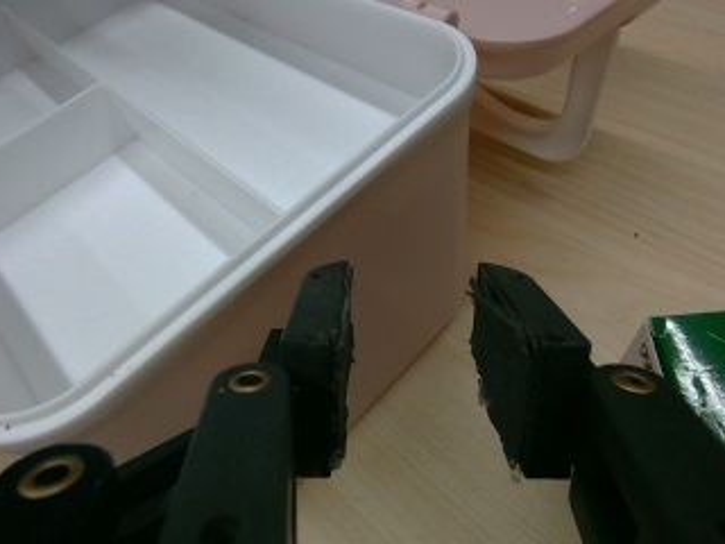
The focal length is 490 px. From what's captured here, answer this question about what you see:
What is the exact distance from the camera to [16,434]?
95mm

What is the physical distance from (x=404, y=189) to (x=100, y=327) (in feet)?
0.310

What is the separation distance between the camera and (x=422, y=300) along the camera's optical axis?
0.195 m

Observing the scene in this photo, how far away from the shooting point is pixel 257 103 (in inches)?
7.23

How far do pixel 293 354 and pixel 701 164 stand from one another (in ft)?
0.923

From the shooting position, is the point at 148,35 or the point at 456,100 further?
the point at 148,35

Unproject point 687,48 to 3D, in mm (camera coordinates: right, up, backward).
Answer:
(215, 148, -319)

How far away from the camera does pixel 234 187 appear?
0.151m

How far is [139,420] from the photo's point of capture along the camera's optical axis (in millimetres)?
110

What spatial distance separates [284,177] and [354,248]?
0.039 metres

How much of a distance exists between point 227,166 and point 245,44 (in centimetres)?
7.5

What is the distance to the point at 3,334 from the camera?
144mm

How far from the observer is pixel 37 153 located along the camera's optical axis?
0.166 metres

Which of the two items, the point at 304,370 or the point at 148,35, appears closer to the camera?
the point at 304,370

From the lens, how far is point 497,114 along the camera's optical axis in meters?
0.276

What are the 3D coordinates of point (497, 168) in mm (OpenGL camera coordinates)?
(79, 60, -287)

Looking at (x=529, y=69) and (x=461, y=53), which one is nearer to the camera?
(x=461, y=53)

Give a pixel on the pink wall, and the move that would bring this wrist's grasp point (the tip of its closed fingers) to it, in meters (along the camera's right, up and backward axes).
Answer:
(402, 227), offset (0.001, 0.020, -0.038)
